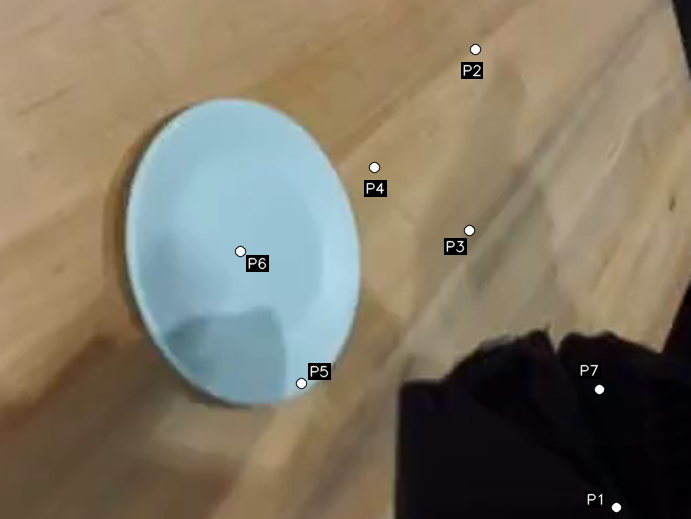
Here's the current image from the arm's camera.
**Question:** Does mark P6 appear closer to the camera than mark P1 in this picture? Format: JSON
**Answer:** {"estimate": false}

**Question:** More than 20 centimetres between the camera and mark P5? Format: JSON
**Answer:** {"estimate": true}

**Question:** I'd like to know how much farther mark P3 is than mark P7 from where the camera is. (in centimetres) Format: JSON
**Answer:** {"estimate_cm": 25.5}

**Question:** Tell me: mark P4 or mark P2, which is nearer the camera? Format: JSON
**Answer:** {"estimate": "mark P4"}

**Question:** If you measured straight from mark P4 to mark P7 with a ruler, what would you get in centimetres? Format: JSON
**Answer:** {"estimate_cm": 21.5}

